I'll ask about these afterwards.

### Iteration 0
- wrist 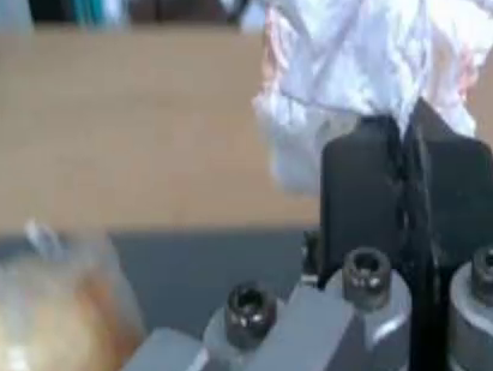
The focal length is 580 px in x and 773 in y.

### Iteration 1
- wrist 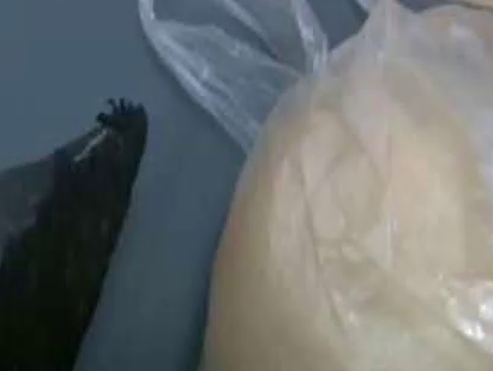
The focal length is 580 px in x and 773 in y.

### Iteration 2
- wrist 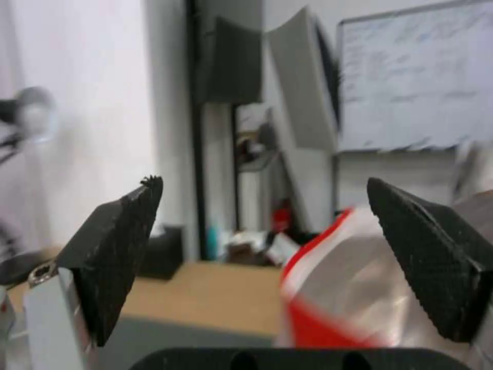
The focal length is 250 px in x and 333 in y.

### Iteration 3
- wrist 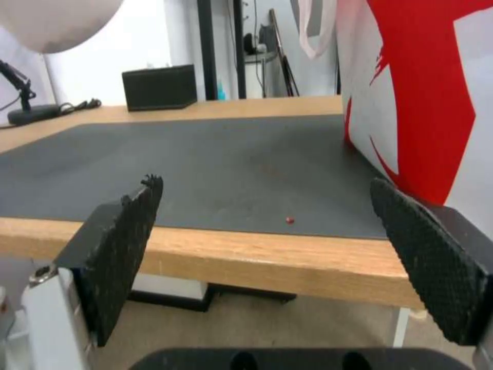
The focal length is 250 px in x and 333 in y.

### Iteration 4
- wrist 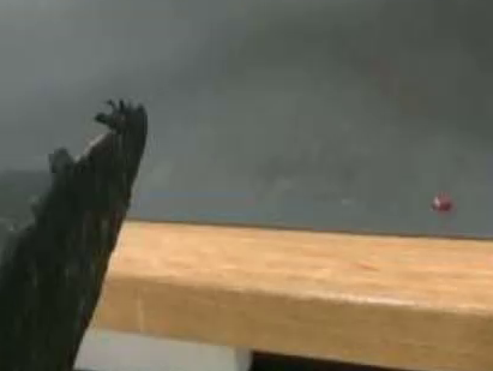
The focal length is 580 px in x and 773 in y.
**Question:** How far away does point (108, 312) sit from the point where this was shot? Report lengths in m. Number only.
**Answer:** 0.280

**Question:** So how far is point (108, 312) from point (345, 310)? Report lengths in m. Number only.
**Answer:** 0.109

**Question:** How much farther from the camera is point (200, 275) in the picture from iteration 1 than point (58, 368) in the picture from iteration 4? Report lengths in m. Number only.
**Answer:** 0.042

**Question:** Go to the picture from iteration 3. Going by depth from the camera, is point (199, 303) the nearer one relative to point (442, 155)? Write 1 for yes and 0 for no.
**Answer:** 0

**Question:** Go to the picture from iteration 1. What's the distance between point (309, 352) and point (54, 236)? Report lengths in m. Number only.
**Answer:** 0.043

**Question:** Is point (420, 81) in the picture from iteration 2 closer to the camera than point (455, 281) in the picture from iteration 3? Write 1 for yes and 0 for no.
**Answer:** 0

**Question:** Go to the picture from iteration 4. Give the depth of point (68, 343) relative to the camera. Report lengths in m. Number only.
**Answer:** 0.102

